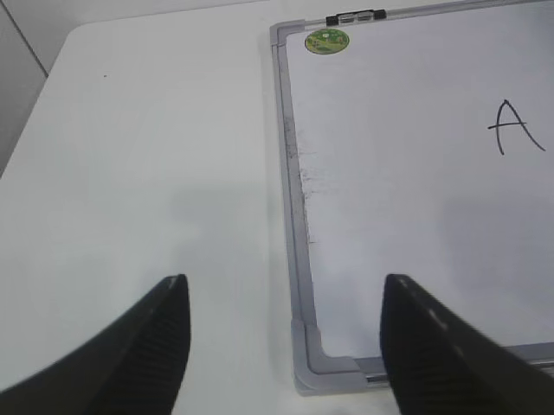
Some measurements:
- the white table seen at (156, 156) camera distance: 44 centimeters
